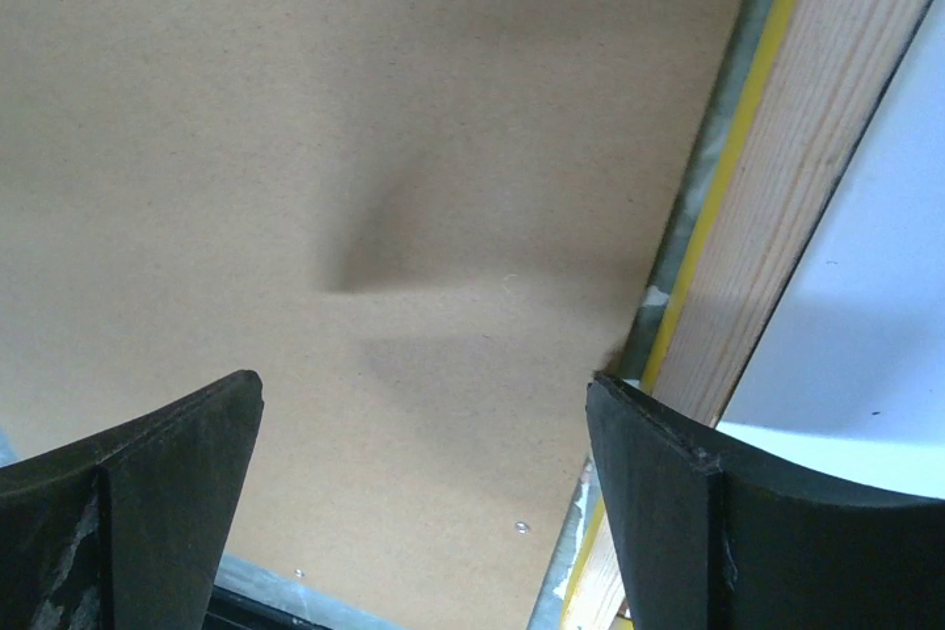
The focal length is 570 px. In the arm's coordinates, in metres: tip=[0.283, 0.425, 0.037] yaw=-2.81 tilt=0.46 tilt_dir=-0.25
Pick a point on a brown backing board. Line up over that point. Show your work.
Brown backing board: at (326, 193)
Spot straight below the gripper: (454, 337)
Offset right in the image ≈ -0.036 m
Offset up in the image ≈ 0.041 m
Image right, in the arm's axes = (cos(yaw), sin(yaw)) = (cos(-2.81), sin(-2.81)) = (-0.946, -0.326)
Image up, in the arm's axes = (-sin(yaw), cos(yaw)) = (0.326, -0.946)
Move = offset right × image right + offset up × image up = -0.036 × (-0.946, -0.326) + 0.041 × (0.326, -0.946) = (0.047, -0.027) m
Goal = tip + move = (0.283, 0.425) + (0.047, -0.027) = (0.330, 0.398) m
Length of the move = √(0.047² + (-0.027)²) = 0.054 m
Lined up before moving (within 0.02 m)? 0.054 ≥ 0.02, so no
